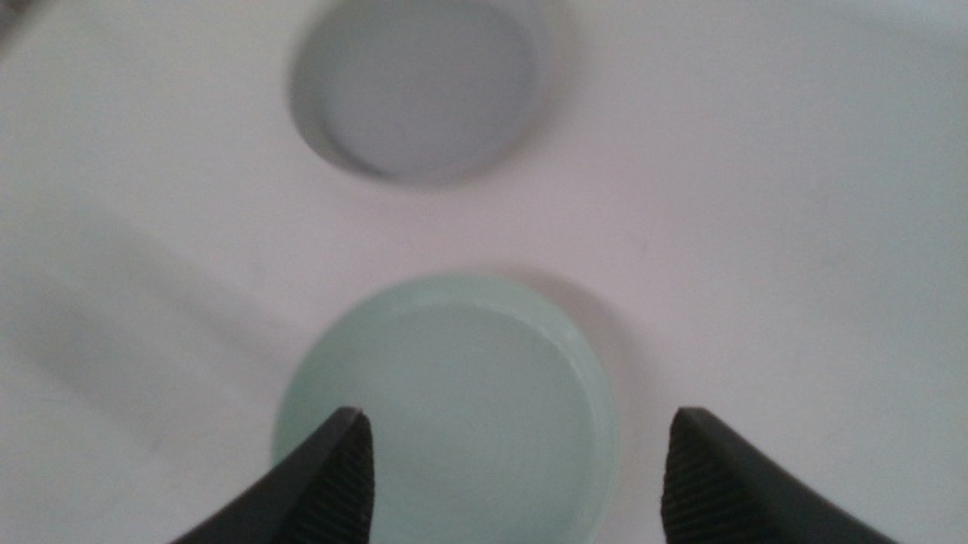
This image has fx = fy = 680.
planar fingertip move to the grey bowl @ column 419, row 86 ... 2.0 inches left / 1.2 inches up
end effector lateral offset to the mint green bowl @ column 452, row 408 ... 0.9 inches left
